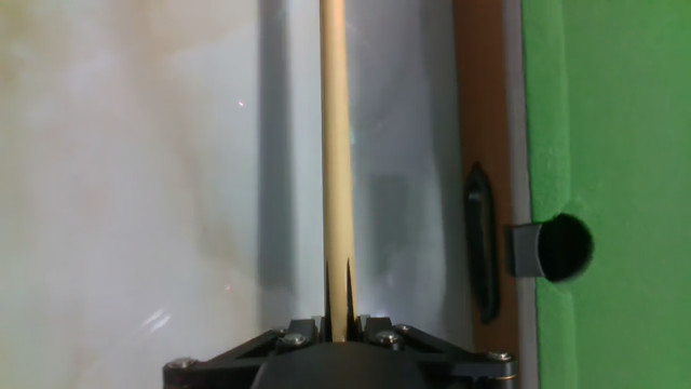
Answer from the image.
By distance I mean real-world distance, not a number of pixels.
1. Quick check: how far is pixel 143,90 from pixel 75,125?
43 mm.
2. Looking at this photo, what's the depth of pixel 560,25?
214 mm.
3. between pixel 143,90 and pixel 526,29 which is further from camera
Pixel 143,90.
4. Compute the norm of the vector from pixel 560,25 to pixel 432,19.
84 mm.
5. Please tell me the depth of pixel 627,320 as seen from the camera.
243 mm.
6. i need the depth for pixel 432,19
280 mm.
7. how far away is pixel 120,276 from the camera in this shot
281 mm.
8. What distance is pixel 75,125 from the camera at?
273 mm.
